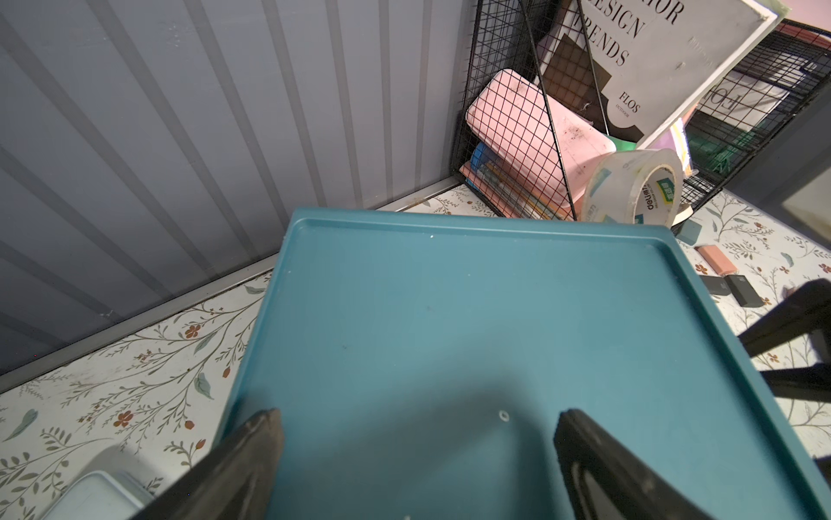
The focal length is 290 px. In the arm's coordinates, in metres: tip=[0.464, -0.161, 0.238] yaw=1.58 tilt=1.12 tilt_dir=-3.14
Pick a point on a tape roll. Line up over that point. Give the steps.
Tape roll: pixel (636, 179)
Where the gripper would land: (414, 428)
Offset right in the image: about 0.228 m
Offset up in the image: about 0.221 m
Image right, in the arm's axes = (cos(yaw), sin(yaw)) = (cos(1.58), sin(1.58)) = (-0.009, 1.000)
Image up, in the arm's axes = (-sin(yaw), cos(yaw)) = (-1.000, -0.009)
Move = offset right * image right + offset up * image up = 0.228 * (-0.009, 1.000) + 0.221 * (-1.000, -0.009) = (-0.223, 0.226) m
Goal = tip + move = (0.464, -0.161) + (-0.223, 0.226) = (0.241, 0.065) m
Length of the move = sqrt((-0.223)^2 + 0.226^2) = 0.317 m
Already lined up (within 0.02 m)? 0.317 >= 0.02, so no
